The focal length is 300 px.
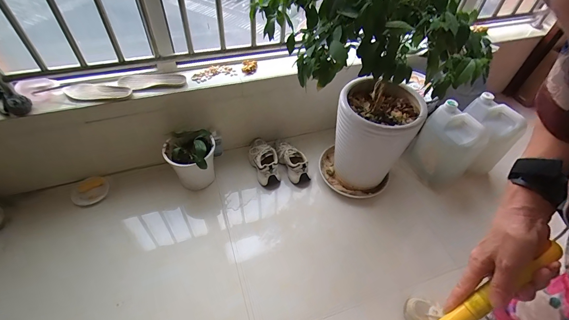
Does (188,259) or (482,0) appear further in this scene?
(482,0)

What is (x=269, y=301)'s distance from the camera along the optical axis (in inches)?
43.15

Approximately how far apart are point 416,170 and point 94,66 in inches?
54.36

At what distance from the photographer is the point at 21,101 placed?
1.053m

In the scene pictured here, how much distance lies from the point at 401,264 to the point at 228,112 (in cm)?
97.4

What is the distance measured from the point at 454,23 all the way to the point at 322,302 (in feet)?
3.171

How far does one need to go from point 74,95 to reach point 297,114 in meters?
0.927

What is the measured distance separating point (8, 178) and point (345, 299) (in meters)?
1.422

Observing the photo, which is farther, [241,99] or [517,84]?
[517,84]

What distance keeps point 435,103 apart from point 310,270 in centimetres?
89.2

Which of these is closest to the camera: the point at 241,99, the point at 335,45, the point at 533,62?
the point at 335,45

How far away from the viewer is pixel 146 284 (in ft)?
3.665

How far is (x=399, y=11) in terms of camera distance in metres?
0.803

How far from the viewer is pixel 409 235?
1.285 metres

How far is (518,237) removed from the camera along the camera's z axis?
0.346m

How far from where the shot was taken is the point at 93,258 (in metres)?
1.444

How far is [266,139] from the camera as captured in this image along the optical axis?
1522 mm

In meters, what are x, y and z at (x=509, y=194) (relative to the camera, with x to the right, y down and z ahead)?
(0.277, 0.043, 0.368)

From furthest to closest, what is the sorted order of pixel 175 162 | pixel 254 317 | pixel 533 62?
pixel 533 62, pixel 175 162, pixel 254 317

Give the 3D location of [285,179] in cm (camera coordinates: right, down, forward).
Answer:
(0.3, 9.2, 142.8)

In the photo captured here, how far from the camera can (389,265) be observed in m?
1.175

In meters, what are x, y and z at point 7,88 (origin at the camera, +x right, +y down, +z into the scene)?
(-0.989, -0.255, 1.067)

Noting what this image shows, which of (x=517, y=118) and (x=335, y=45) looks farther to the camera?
(x=517, y=118)
